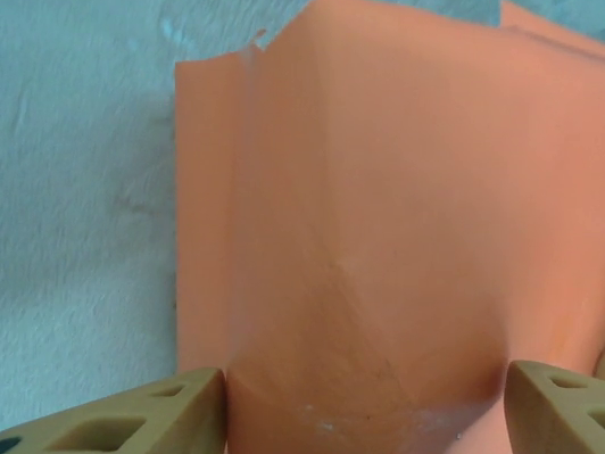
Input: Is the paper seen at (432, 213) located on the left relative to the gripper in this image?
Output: Nope.
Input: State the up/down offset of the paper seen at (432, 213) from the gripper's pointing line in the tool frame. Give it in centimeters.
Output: Up: 3.9 centimeters.
